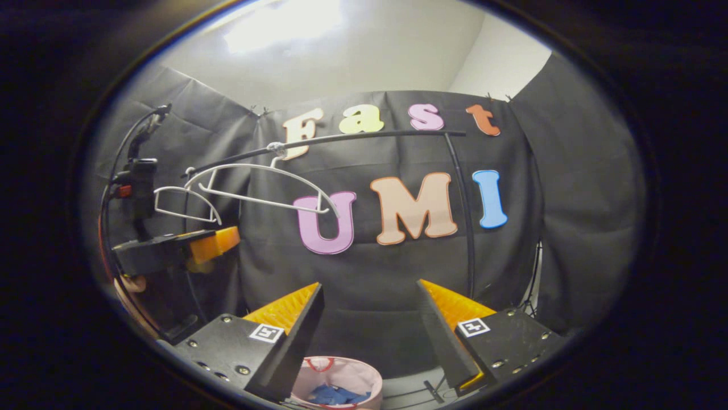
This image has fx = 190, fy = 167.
Camera-to-point <406, 180> range?
Its depth is about 75.5 cm.
Compute the depth of point <326, 255> in camera coordinates.
About 75.0 cm.
From this vantage point, how far off is point <298, 86>?
Somewhere near 146.0 cm.
